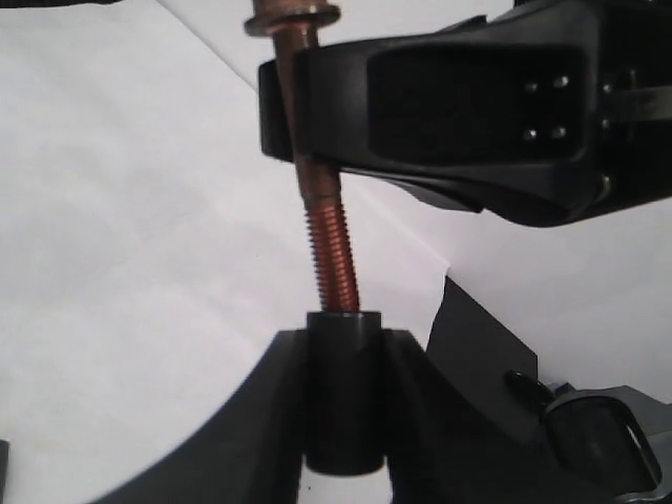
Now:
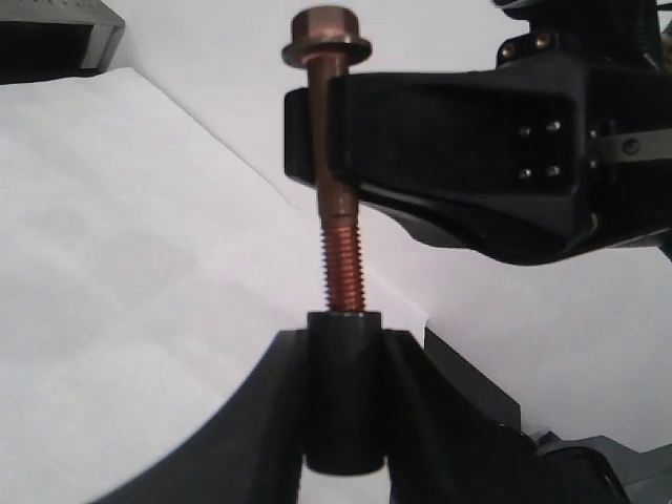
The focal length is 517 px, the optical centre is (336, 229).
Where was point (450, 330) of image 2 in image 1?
[470, 279]
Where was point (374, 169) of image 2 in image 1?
moved
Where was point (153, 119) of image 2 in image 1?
[173, 51]
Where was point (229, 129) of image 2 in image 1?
[251, 64]
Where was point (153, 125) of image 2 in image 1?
[173, 57]
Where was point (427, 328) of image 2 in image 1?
[448, 276]
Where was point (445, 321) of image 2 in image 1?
[465, 271]
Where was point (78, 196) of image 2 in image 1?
[96, 126]
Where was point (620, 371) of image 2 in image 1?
[643, 326]
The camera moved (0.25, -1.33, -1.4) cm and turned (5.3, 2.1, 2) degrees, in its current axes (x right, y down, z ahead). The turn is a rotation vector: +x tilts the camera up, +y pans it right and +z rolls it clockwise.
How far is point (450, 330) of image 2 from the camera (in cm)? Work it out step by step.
Same point in image 1: (470, 279)
Lens distortion: small
Corrected for the turn = (470, 279) rotated by (-5.3, -2.1, -2) degrees = (454, 323)
Parallax in y = 323 − 330 = -7 px, too small to triangulate
Depth ≈ 79.1 cm
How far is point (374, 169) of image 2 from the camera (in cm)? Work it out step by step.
Same point in image 1: it moved, so can't triangulate
Depth ≈ 12.0 cm
